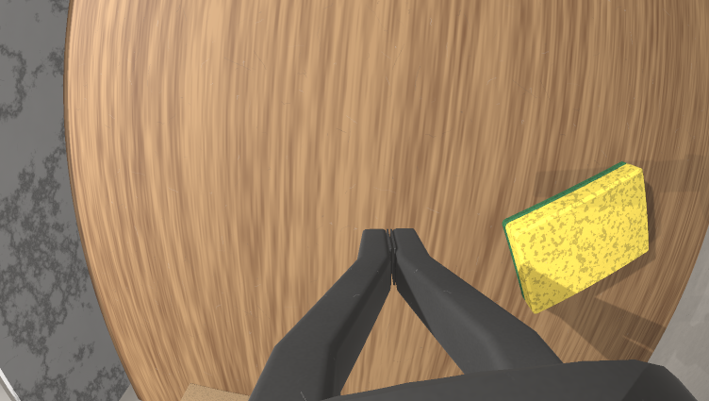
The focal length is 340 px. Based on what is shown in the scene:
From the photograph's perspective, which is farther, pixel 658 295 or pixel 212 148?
pixel 658 295

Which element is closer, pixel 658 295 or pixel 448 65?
pixel 448 65

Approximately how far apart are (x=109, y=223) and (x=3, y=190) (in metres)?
0.149

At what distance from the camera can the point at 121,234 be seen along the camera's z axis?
0.231 m

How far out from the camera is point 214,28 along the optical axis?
18.3 cm

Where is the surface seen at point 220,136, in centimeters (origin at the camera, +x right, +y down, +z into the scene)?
(-8.7, -4.1, 20.4)

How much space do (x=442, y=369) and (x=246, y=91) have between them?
0.851ft

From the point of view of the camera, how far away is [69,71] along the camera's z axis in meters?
0.191

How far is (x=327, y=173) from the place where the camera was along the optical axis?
0.209m

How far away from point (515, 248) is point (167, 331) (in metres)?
0.293

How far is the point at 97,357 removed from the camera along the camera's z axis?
1.116ft

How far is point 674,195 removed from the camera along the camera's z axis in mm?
198

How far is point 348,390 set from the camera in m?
0.266

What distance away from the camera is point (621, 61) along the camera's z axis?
172 millimetres

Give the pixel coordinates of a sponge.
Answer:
[579,235]

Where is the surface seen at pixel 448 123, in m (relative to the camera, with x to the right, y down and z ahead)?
(0.056, -0.047, 0.195)

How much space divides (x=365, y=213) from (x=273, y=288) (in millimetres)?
88
